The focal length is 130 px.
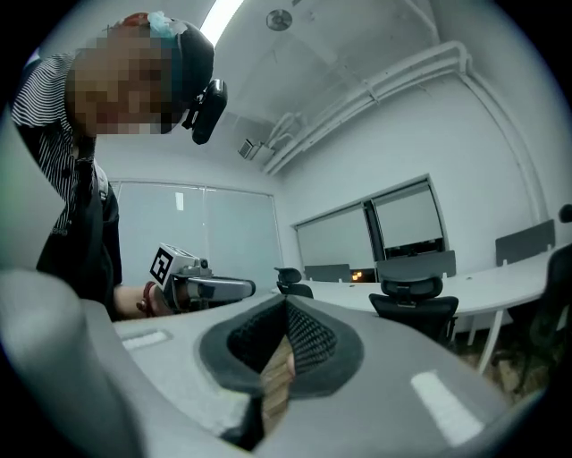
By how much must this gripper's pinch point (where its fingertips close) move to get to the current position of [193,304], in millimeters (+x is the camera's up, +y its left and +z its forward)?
(-75, 146, 69)

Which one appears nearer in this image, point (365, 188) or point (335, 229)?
point (365, 188)

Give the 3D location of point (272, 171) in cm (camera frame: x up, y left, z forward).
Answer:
(104.5, 28.2, 242.6)

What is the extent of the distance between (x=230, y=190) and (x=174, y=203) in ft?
2.697

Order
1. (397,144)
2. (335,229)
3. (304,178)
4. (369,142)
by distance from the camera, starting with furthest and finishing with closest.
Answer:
(304,178) → (335,229) → (369,142) → (397,144)

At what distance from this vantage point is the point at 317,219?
2198mm

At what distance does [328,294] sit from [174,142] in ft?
10.058

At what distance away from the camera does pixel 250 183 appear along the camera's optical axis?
7.277 ft

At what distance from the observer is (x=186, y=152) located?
1.651 meters

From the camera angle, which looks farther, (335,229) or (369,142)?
(335,229)

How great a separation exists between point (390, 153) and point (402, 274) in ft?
4.424

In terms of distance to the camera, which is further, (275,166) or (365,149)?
(275,166)

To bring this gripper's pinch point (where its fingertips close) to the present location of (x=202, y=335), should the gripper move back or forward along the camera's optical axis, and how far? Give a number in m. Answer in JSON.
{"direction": "back", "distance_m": 0.053}

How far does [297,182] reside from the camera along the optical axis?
7.806 feet

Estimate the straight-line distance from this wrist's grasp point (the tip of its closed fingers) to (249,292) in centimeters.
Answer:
10.2

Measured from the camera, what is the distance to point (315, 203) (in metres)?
2.068

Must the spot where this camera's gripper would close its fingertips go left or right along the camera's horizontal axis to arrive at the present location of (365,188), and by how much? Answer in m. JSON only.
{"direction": "right", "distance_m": 0.973}

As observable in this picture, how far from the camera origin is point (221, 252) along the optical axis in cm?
168.4

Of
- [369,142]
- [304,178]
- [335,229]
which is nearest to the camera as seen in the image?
[369,142]

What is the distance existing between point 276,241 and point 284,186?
3.761 feet

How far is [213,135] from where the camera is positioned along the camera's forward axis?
1975mm

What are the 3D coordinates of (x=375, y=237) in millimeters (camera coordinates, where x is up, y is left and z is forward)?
(-141, -1139, 1541)

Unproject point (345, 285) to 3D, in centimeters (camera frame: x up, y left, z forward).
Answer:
(-73.0, -71.8, 150.1)

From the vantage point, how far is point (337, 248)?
6.278 feet

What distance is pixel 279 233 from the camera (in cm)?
234.3

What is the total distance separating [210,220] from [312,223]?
159.7 centimetres

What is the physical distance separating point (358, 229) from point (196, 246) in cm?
213.4
